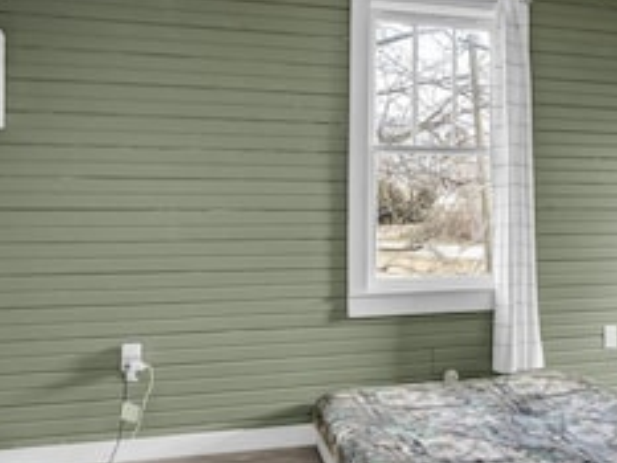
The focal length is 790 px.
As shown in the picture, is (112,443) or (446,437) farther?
(112,443)

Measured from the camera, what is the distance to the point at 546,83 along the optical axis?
4.21m

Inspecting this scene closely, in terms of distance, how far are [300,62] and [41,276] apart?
1.56m

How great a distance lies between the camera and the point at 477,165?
14.0 ft

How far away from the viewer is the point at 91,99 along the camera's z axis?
388 cm

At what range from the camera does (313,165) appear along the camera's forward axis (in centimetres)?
404

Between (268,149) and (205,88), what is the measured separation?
1.35ft

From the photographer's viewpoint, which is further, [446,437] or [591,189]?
[591,189]

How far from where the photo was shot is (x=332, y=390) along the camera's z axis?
4093mm

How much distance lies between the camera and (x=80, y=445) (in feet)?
12.9

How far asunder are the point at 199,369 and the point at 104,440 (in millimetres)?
517

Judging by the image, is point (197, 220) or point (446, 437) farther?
point (197, 220)

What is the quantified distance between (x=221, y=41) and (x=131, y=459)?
6.61 feet

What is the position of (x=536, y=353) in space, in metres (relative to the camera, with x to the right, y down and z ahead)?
(1.21, 0.64, 4.04)

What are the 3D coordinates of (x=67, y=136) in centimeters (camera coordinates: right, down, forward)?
(-105, -44, 387)

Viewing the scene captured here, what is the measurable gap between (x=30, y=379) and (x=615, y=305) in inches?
119

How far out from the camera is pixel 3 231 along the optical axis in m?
3.85

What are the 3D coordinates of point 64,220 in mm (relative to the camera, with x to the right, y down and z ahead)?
(-1066, -53, 3891)

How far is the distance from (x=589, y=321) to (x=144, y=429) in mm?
2400

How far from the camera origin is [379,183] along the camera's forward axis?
4144mm

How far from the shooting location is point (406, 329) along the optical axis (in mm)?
4159
